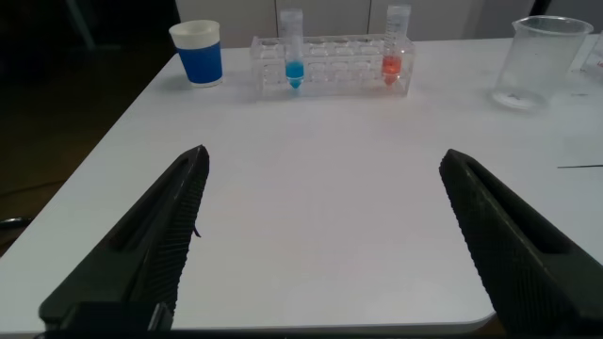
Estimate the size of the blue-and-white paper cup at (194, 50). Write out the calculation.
Real size ≈ 10.5 cm
Edges: (193, 21), (197, 86)
Apparent size = √((197 − 193)² + (86 − 21)²) = 65 px
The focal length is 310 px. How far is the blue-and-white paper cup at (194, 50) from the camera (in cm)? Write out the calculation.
Depth = focal length × real size ÷ apparent size = 310 × 10.5 ÷ 65 = 50.1 cm
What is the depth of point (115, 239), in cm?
6.9
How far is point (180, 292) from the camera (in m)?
0.241
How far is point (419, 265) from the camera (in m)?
0.251
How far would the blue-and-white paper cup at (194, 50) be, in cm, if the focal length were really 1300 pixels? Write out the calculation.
Depth = focal length × real size ÷ apparent size = 1300 × 10.5 ÷ 65 = 210.0 cm
